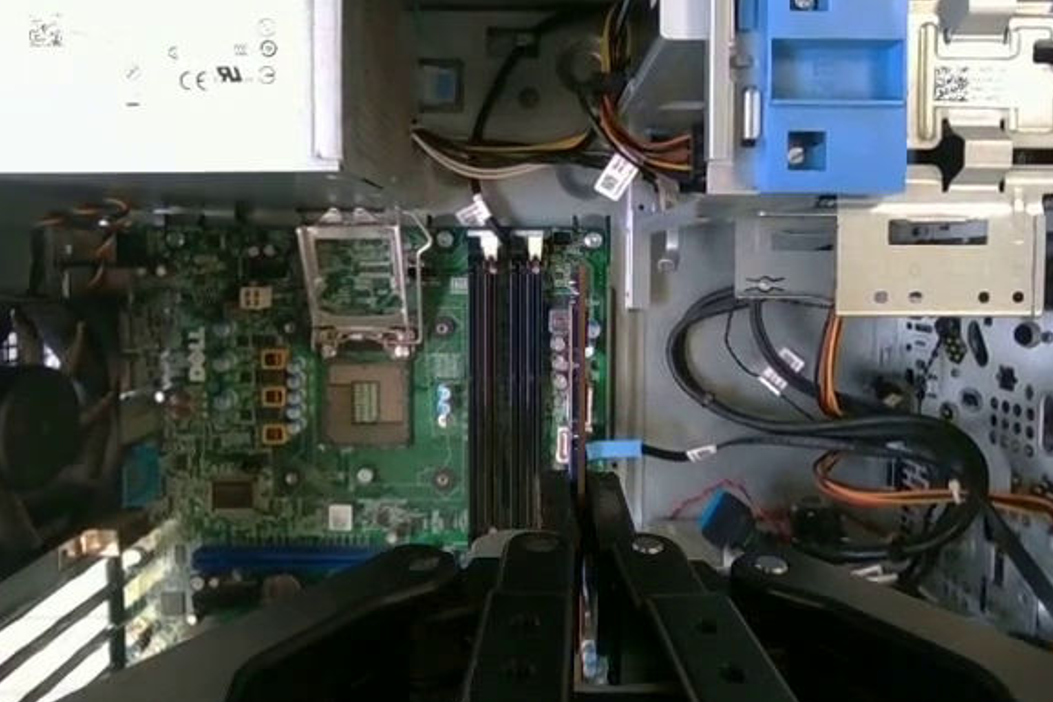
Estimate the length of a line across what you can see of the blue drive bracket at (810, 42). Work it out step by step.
Physical size ~ 4.4 cm
Edge pixels: (738, 41), (905, 44)
Size in the image = sqrt((905 - 738)**2 + (44 - 41)**2) = 167 px
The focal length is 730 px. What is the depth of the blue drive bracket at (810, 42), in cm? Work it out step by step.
Distance = focal length * physical size / size in the image = 730 * 4.4 / 167 = 19.2 cm
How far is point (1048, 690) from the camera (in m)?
0.074
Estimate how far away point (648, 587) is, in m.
0.101
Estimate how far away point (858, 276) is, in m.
0.206
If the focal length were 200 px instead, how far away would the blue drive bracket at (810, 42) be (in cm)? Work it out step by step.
Distance = focal length * physical size / size in the image = 200 * 4.4 / 167 = 5.3 cm
